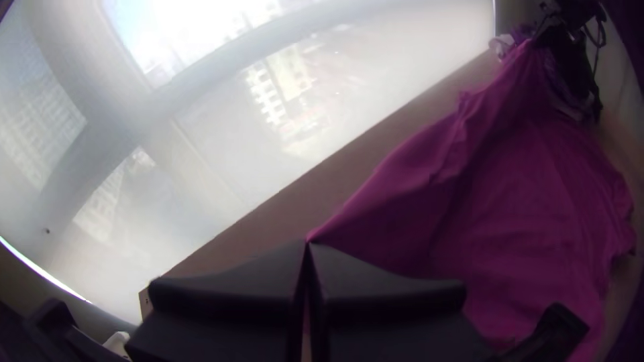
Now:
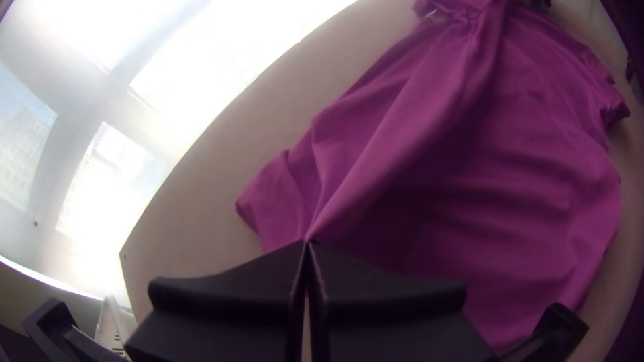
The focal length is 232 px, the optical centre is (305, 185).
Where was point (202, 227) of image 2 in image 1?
hidden
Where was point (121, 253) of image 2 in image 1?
[142, 294]
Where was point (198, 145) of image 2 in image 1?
[250, 222]
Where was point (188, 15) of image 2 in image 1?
[257, 63]
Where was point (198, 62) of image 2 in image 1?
[257, 118]
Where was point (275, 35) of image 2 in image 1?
[339, 105]
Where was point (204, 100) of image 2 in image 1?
[254, 158]
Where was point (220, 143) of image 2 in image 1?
[278, 232]
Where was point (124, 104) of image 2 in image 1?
[169, 143]
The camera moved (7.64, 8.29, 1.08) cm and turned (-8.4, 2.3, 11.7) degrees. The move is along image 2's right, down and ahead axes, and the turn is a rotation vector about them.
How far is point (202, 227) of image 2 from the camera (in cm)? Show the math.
Match in image 1: hidden, so can't triangulate
Depth ≈ 24.9 cm
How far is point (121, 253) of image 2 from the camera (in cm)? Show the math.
Match in image 1: (142, 294)
Lens distortion: too large to triangulate
Depth ≈ 31.6 cm
